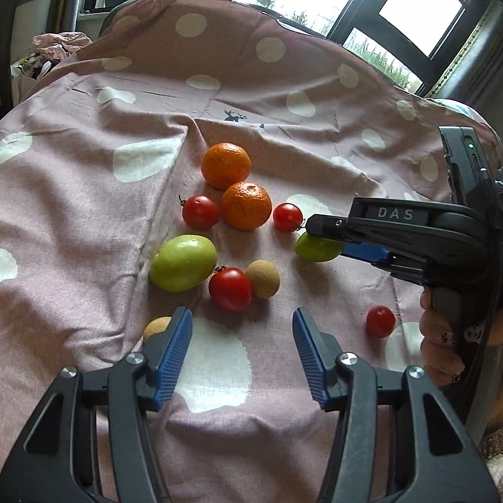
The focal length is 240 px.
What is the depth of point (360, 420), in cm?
4.9
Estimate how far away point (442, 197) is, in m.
0.47
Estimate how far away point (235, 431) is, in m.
0.09
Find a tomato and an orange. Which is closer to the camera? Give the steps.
Tomato: pixel (229, 285), depth ~ 15.1 cm
Orange: pixel (226, 165), depth ~ 20.3 cm
Compare the depths: 15.1 < 20.3
Closer: tomato
